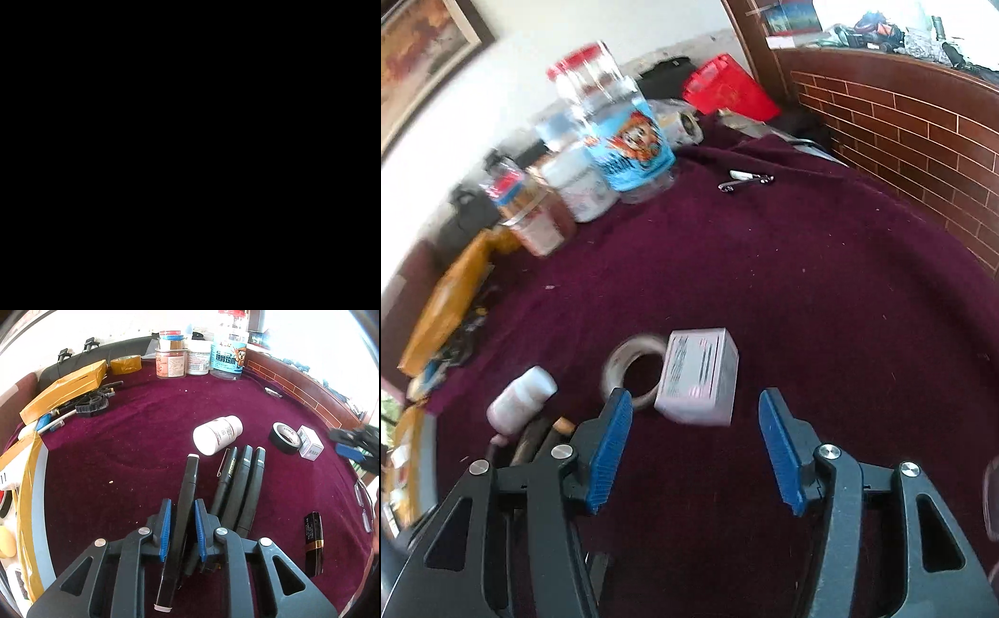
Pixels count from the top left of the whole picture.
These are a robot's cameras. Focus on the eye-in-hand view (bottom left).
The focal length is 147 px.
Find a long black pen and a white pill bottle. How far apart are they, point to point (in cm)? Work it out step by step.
Long black pen: pixel (183, 511), depth ≈ 10.8 cm
White pill bottle: pixel (218, 438), depth ≈ 14.6 cm
Offset in the image plane ≈ 7.3 cm
Depth offset = 14.6 − 10.8 = 3.8 cm
Total distance = √(offset in the image plane² + depth offset²) = √(7.3² + 3.8²) = 8.2 cm
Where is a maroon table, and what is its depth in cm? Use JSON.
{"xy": [142, 433], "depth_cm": 18.6}
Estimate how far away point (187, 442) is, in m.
0.179
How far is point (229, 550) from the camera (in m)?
0.060
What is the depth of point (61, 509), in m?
0.111
